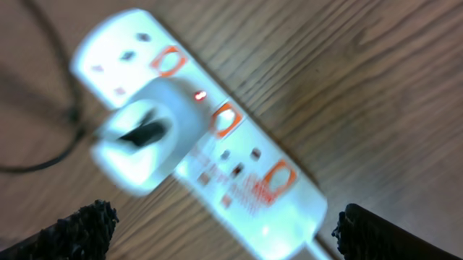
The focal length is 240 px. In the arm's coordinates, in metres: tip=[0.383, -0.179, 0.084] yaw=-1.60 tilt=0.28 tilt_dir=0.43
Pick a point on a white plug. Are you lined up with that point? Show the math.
White plug: pixel (141, 147)
Going straight down, the gripper lands at: (241, 163)
Offset right in the image ≈ -0.049 m
Offset up in the image ≈ 0.020 m
Image right, in the arm's axes = (cos(yaw), sin(yaw)) = (cos(-1.60), sin(-1.60)) = (-0.029, -1.000)
Image up, in the arm's axes = (-sin(yaw), cos(yaw)) = (1.000, -0.029)
Move = offset right · image right + offset up · image up = -0.049 · (-0.029, -1.000) + 0.020 · (1.000, -0.029) = (0.021, 0.048) m
New position = tip + move = (0.383, -0.179) + (0.021, 0.048) = (0.404, -0.131) m
Distance to move = √(0.021² + 0.048²) = 0.052 m
Lined up (within 0.02 m)? 0.052 ≥ 0.02, so no
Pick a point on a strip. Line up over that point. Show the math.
Strip: pixel (249, 173)
Going straight down, the gripper lands at: (241, 163)
Offset right in the image ≈ 0.005 m
Offset up in the image ≈ -0.007 m
Image right, in the arm's axes = (cos(yaw), sin(yaw)) = (cos(-1.60), sin(-1.60)) = (-0.029, -1.000)
Image up, in the arm's axes = (-sin(yaw), cos(yaw)) = (1.000, -0.029)
Move = offset right · image right + offset up · image up = 0.005 · (-0.029, -1.000) + (-0.007) · (1.000, -0.029) = (-0.007, -0.005) m
New position = tip + move = (0.383, -0.179) + (-0.007, -0.005) = (0.376, -0.184) m
Distance to move = √((-0.007)² + (-0.005)²) = 0.009 m
Lined up already (within 0.02 m)? 0.009 < 0.02, so yes
